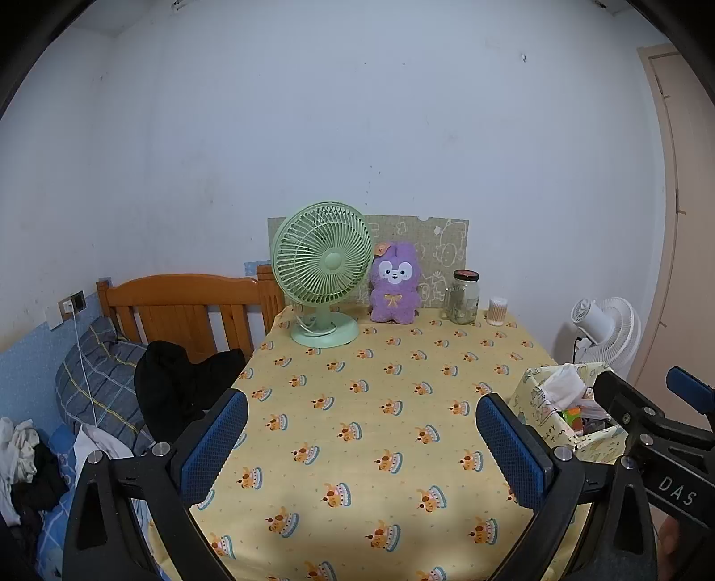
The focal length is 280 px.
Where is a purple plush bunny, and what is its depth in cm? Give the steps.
Pixel: (396, 271)
Edge pixels: (395, 242), (395, 321)
Size in pixels = 321 - 242 = 79 px
Actual size ≈ 22.4 cm
Distance = focal length × actual size / size in pixels = 280 × 22.4 / 79 = 79.4 cm
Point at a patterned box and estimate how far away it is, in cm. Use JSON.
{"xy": [530, 402], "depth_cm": 32.7}
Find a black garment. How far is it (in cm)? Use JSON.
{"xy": [174, 388], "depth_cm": 70.9}
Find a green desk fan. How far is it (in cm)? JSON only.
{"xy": [321, 255], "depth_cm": 51.3}
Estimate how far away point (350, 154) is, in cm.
68.5
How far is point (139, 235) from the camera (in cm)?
77.9
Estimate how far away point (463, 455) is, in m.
0.339
